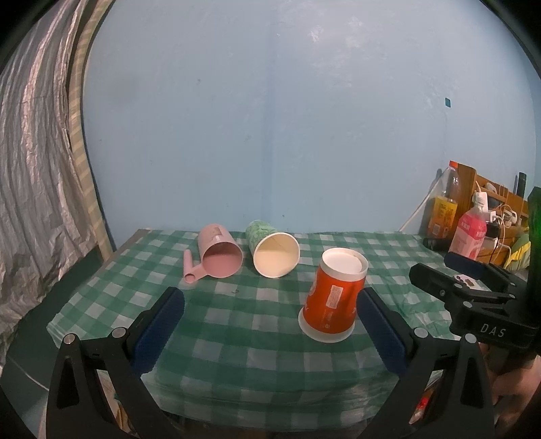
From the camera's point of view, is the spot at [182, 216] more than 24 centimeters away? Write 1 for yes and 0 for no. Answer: 1
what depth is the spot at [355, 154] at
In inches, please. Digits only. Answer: 18
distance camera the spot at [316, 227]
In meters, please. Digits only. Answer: 0.55
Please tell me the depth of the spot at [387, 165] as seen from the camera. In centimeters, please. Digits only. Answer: 47
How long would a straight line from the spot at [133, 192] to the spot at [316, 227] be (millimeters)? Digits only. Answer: 509
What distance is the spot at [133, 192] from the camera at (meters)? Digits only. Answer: 0.47
